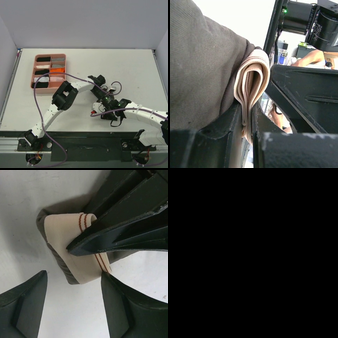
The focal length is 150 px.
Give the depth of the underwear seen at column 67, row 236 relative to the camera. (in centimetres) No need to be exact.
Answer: 12
